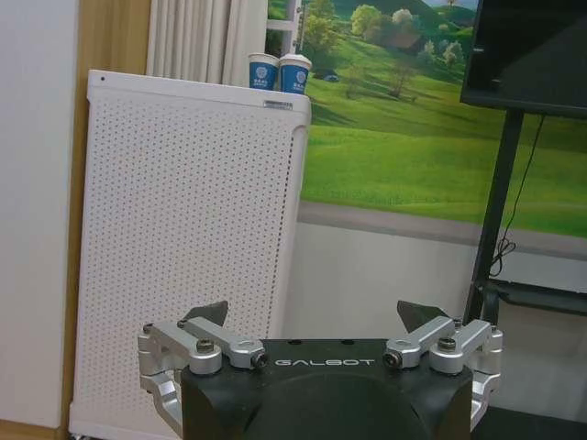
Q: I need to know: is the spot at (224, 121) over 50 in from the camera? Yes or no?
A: no
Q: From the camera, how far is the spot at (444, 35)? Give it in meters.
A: 1.258 m
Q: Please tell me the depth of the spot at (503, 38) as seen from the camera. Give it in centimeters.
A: 102.1 cm
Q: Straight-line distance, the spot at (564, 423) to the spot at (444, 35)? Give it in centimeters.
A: 150.3 cm
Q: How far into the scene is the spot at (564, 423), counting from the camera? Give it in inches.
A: 53.6 in
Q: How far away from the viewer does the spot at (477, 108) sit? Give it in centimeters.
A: 127.9 cm
